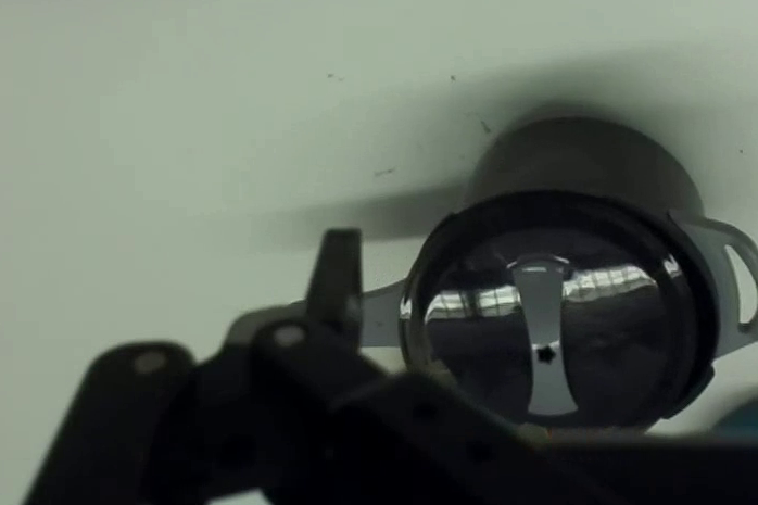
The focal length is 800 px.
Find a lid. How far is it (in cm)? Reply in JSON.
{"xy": [555, 290], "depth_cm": 29.1}
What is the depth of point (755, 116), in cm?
34.2
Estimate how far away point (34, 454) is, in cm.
54.1
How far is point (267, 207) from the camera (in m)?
0.419
